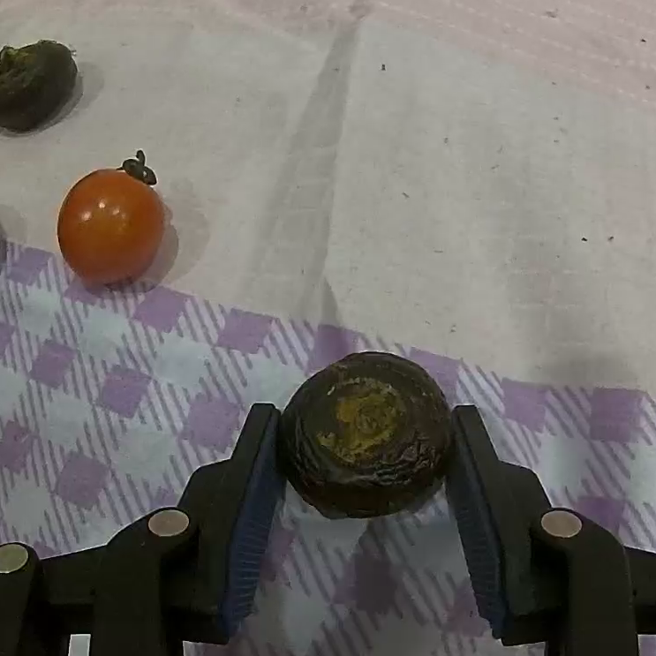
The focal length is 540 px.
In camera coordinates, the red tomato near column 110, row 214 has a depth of 5 inches.
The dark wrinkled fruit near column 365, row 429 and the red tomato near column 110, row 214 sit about 3 inches from each other.
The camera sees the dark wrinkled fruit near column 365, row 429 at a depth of 4 inches.
